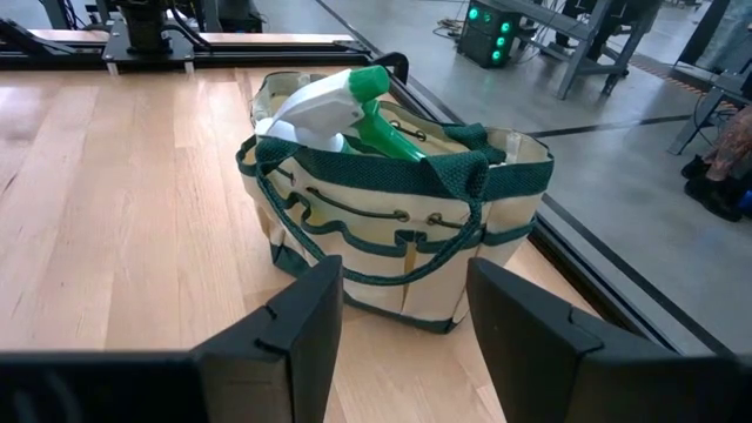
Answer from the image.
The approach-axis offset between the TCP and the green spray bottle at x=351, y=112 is 5.5 in.
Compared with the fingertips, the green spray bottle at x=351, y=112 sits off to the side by 1.0 in to the left.
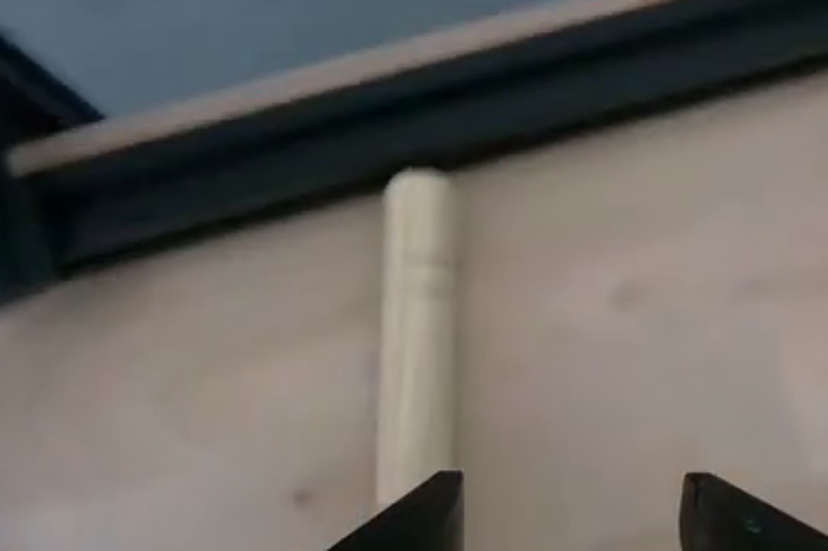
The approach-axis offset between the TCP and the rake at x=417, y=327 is 2.3 in.
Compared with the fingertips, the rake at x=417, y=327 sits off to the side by 1.2 in to the left.
